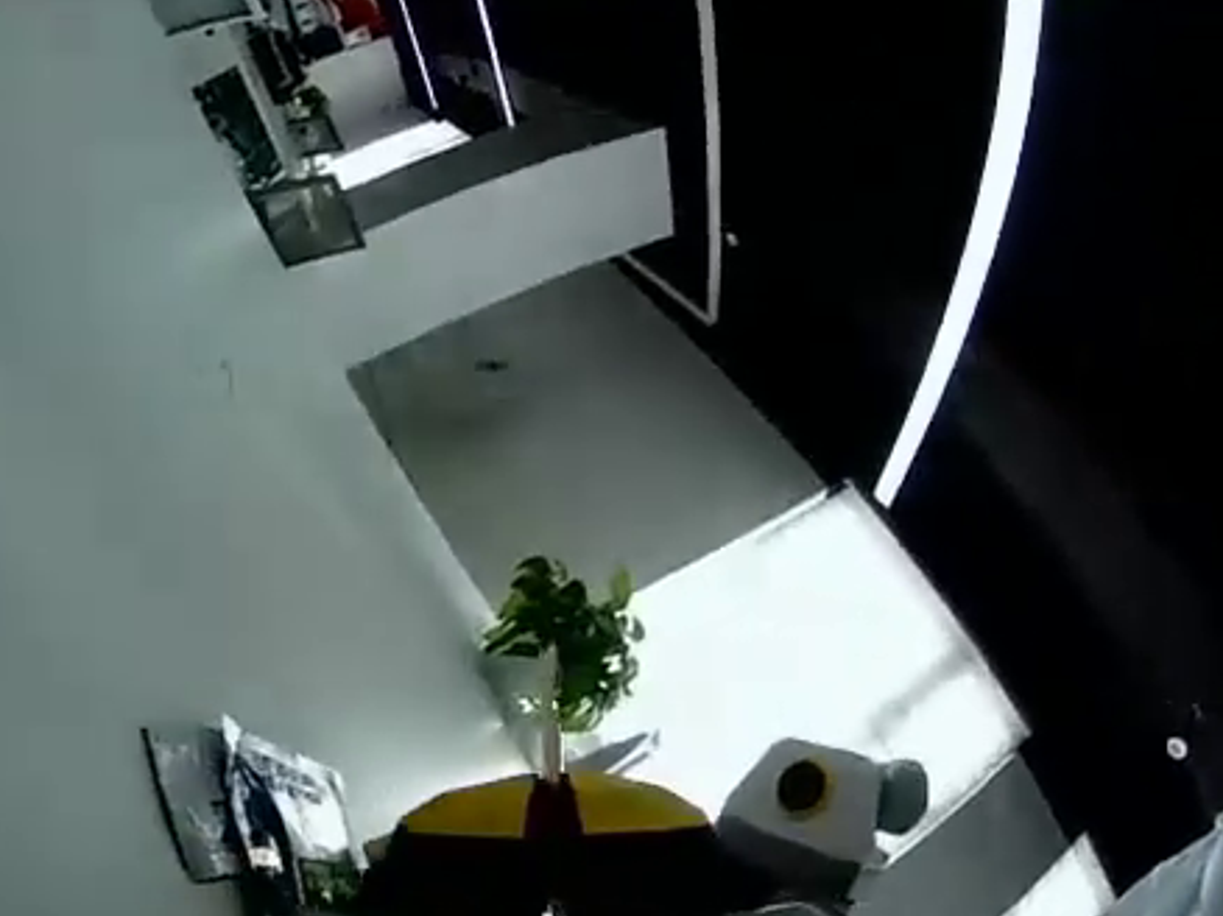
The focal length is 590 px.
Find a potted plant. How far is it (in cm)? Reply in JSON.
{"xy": [551, 621], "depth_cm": 117.5}
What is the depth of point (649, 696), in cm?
260.8
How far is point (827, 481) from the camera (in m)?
3.016
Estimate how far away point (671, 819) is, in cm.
7.9
